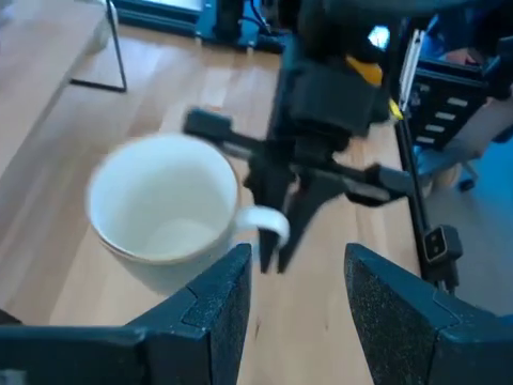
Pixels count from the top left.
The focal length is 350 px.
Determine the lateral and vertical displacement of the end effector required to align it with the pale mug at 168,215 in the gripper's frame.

Move 8.1 centimetres left and 4.4 centimetres down.

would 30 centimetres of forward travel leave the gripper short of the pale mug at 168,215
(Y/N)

N.

